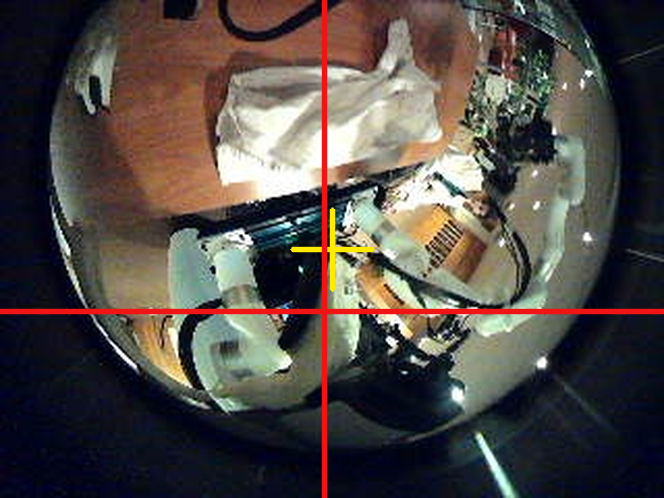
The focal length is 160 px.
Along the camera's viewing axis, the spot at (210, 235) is 294 mm out.
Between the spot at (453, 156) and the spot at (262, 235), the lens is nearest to the spot at (262, 235).
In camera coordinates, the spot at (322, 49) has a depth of 191 mm.
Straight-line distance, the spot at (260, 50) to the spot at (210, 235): 396 mm.
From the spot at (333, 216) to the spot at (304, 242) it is 139 mm.
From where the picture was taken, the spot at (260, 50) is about 153 mm away.
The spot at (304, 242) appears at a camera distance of 523 mm.
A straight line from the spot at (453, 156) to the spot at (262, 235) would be 1162 mm long.
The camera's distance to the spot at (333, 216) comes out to 534 mm.
